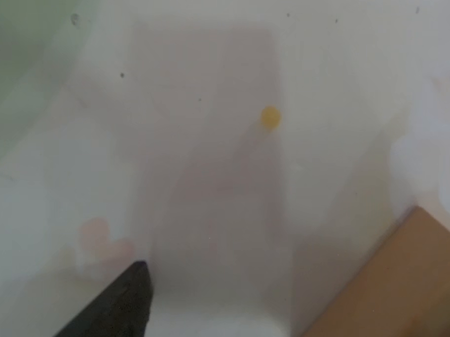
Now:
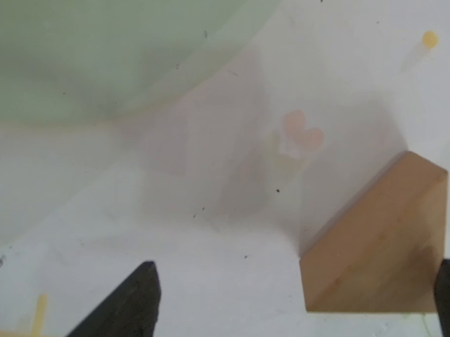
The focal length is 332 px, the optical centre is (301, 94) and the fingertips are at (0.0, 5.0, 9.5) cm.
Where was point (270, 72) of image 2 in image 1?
[57, 172]
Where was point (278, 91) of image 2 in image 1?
[70, 195]
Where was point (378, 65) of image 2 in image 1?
[204, 152]
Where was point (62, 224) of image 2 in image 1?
out of view
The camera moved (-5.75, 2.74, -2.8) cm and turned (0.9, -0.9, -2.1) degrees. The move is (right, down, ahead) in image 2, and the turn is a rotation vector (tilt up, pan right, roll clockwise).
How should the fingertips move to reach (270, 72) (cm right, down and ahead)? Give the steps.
In image 1: (57, 172)
Lens distortion: small
Without the rotation = (57, 172) rotated by (-0.9, 0.9, 2.1) degrees = (61, 168)
Shift in x = 61 - 270 = -209 px
Pixels from centre = 61 - 301 = -240 px
Depth = (focal length × move right - pixels from centre × move ahead) / shift = (332 × (-5.75) - (-240) × (-2.8)) / (-209) = (-1909 - 672) / (-209) = -2581 / (-209) = 12.3 cm
Right of the camera = (x - centre x) × depth / focal length = (270 - 301) × 12.3 / 332 = -1.1 cm
Down from the camera = (y - centre y) × depth / focal length = (72 - 94) × 12.3 / 332 = -0.8 cm
From the fingertips = (right, down, depth) - fingertips = (-1.1, -0.8, 12.3) - (0.0, 5.0, 9.5) = (-1.1, -5.8, 2.8) cm
Between the fingers? no
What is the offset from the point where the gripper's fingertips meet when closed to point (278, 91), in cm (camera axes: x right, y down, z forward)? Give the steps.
In image 1: (70, 195)
Lens distortion: small
Without the rotation = (70, 195) rotated by (-0.9, 0.9, 2.1) degrees = (73, 191)
Shift in x = 73 - 278 = -205 px
Pixels from centre = 73 - 301 = -228 px
Depth = (focal length × move right - pixels from centre × move ahead) / shift = (332 × (-5.75) - (-228) × (-2.8)) / (-205) = (-1909 - 638.4) / (-205) = -2547.4 / (-205) = 12.4 cm
Right of the camera = (x - centre x) × depth / focal length = (278 - 301) × 12.4 / 332 = -0.9 cm
Down from the camera = (y - centre y) × depth / focal length = (91 - 94) × 12.4 / 332 = -0.1 cm
From the fingertips = (right, down, depth) - fingertips = (-0.9, -0.1, 12.4) - (0.0, 5.0, 9.5) = (-0.9, -5.1, 2.9) cm
Between the fingers? no
